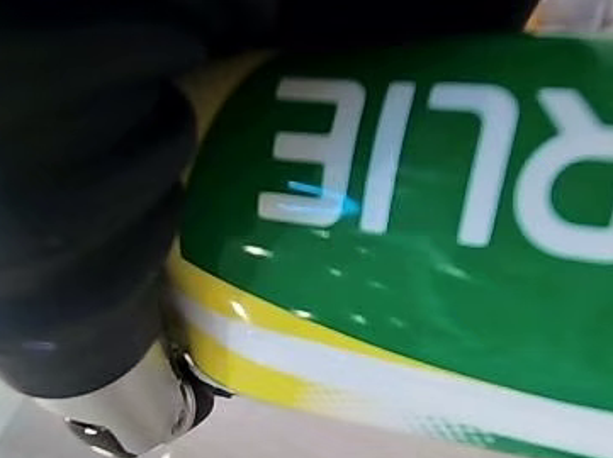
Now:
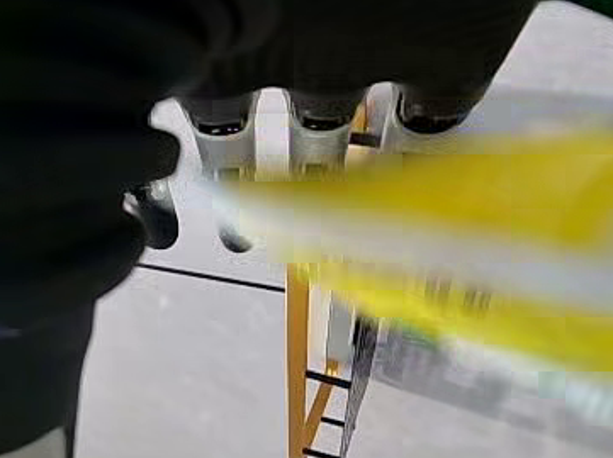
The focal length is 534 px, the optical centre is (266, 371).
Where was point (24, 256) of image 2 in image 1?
on the gripper
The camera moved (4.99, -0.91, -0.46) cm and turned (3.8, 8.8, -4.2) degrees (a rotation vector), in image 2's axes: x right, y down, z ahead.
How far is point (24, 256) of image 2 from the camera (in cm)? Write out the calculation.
Match in image 1: it moves with the camera, so can't triangulate
Depth ≈ 6.2 cm
